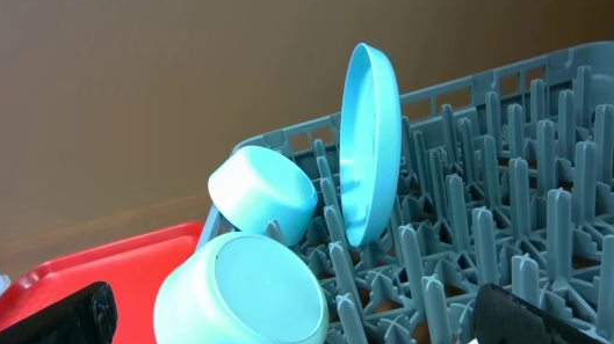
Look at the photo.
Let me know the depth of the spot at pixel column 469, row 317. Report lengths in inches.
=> 10.6
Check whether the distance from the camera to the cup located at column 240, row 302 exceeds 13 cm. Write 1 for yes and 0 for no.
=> 1
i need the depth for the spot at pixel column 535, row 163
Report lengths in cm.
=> 43.7
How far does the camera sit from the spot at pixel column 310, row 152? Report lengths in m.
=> 0.524
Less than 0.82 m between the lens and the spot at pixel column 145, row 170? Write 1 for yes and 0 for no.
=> 1
